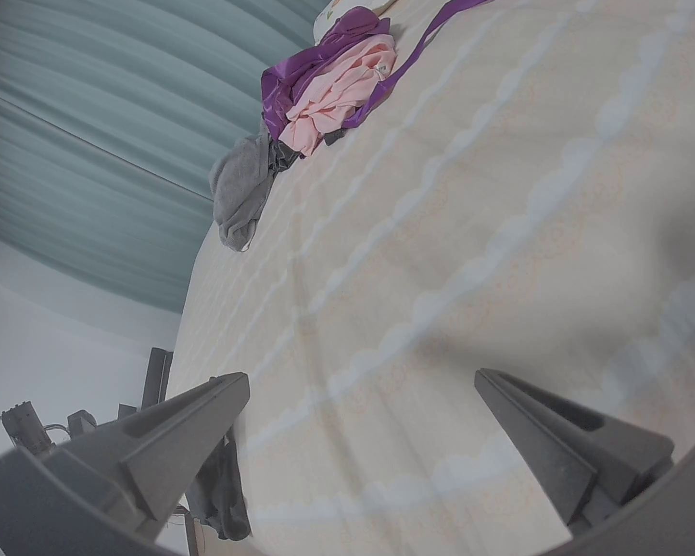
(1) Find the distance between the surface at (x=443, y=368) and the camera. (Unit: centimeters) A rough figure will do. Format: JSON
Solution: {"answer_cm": 12}
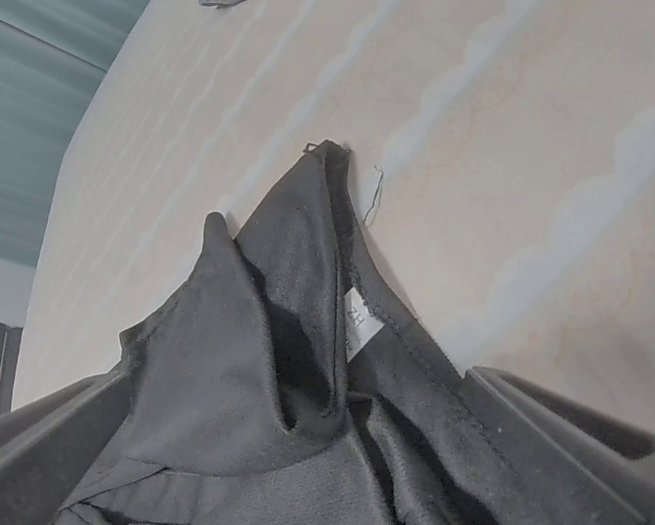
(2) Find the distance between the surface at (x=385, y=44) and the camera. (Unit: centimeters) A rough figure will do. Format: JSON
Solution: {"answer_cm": 17}
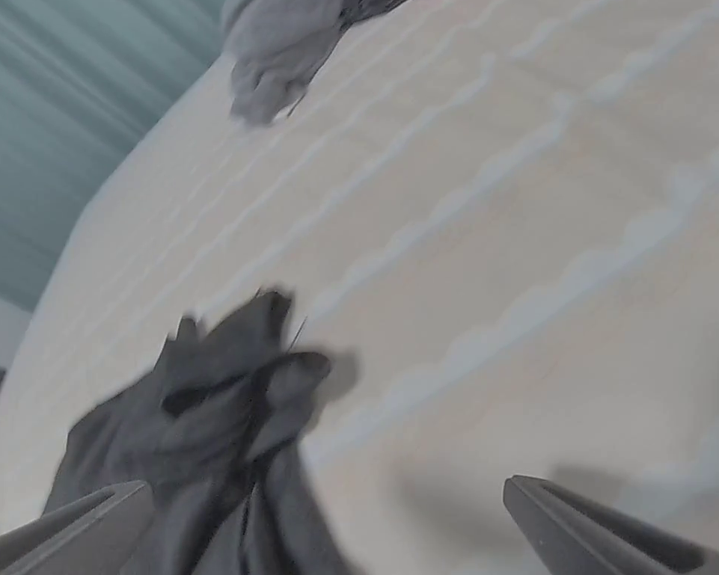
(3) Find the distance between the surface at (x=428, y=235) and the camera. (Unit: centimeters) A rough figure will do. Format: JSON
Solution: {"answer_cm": 20}
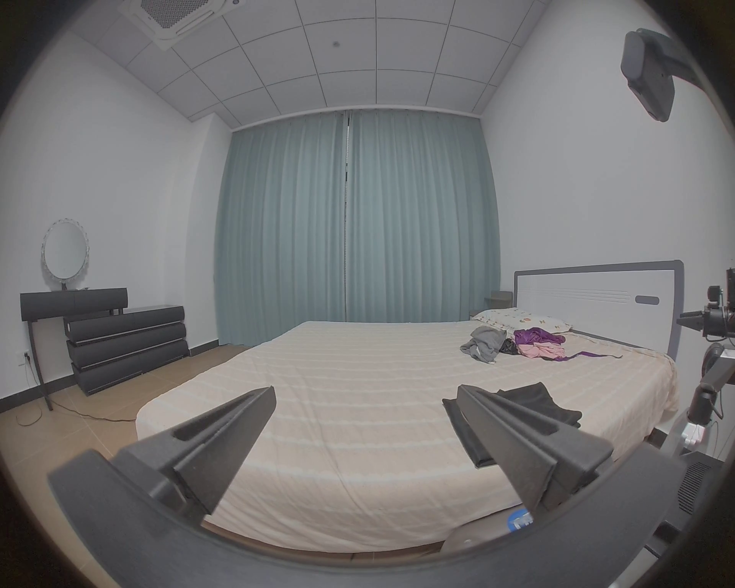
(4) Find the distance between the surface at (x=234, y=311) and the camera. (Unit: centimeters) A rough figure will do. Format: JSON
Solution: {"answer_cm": 206}
